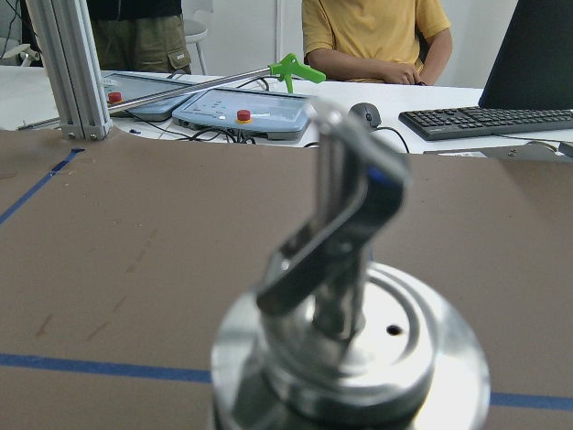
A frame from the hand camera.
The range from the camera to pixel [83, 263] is 41.1 cm.
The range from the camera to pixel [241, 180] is 55.1 cm.
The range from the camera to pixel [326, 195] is 15.6 cm.
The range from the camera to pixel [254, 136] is 90.4 cm.
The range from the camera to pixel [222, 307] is 36.7 cm.
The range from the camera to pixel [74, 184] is 53.4 cm.
